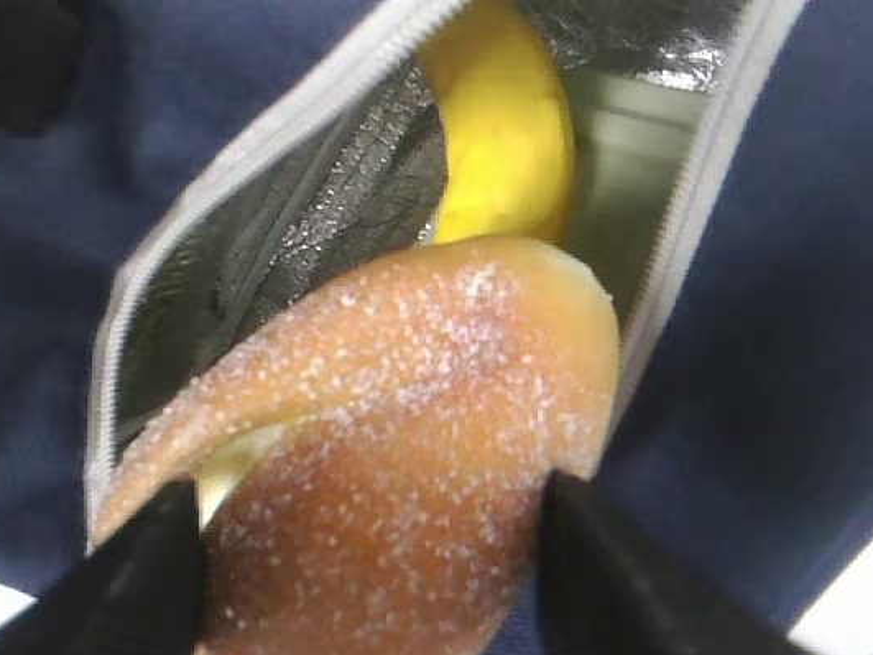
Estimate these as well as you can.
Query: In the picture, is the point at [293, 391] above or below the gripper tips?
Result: Above.
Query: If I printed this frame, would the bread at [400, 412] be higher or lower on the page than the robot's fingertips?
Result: Higher.
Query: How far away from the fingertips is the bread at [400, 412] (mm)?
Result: ~21 millimeters.
